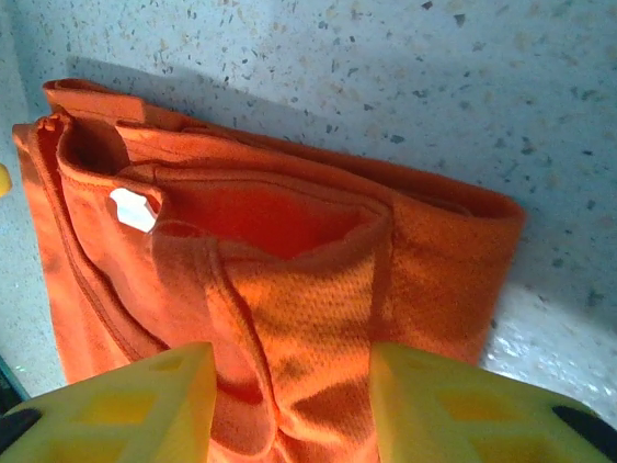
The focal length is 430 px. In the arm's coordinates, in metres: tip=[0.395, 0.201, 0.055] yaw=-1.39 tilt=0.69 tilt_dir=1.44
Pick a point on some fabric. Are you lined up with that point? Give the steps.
Fabric: at (287, 237)
Going straight down, the gripper lands at: (315, 345)
Offset right in the picture: about -0.022 m
Offset up in the picture: about 0.017 m
Picture right, in the arm's axes = (cos(yaw), sin(yaw)) = (cos(-1.39), sin(-1.39)) = (0.180, -0.984)
Picture up, in the arm's axes = (-sin(yaw), cos(yaw)) = (0.984, 0.180)
Move = offset right * picture right + offset up * picture up = -0.022 * (0.180, -0.984) + 0.017 * (0.984, 0.180) = (0.013, 0.025) m
Goal = tip + move = (0.395, 0.201) + (0.013, 0.025) = (0.408, 0.226) m
Length of the move = sqrt(0.013^2 + 0.025^2) = 0.028 m
Lined up (within 0.02 m)? 0.028 >= 0.02, so no
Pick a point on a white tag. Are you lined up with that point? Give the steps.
White tag: at (136, 213)
Going straight down, the gripper lands at: (315, 345)
Offset right in the picture: about -0.085 m
Offset up in the picture: about 0.015 m
Picture right, in the arm's axes = (cos(yaw), sin(yaw)) = (cos(-1.39), sin(-1.39)) = (0.180, -0.984)
Picture up, in the arm's axes = (-sin(yaw), cos(yaw)) = (0.984, 0.180)
Move = offset right * picture right + offset up * picture up = -0.085 * (0.180, -0.984) + 0.015 * (0.984, 0.180) = (-0.001, 0.086) m
Goal = tip + move = (0.395, 0.201) + (-0.001, 0.086) = (0.394, 0.287) m
Length of the move = sqrt((-0.001)^2 + 0.086^2) = 0.086 m
Lined up (within 0.02 m)? 0.086 >= 0.02, so no
